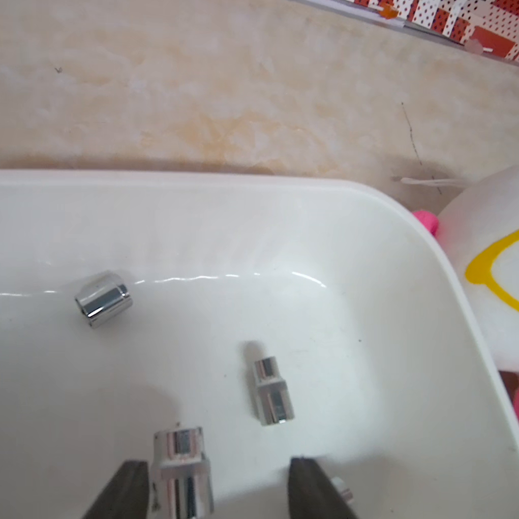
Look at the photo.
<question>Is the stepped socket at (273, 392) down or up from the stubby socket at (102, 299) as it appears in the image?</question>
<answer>down</answer>
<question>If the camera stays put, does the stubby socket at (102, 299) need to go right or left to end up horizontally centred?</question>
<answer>right</answer>
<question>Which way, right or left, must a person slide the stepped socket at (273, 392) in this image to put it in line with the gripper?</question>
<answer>left</answer>
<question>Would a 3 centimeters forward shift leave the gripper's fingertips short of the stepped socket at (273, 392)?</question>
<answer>yes</answer>
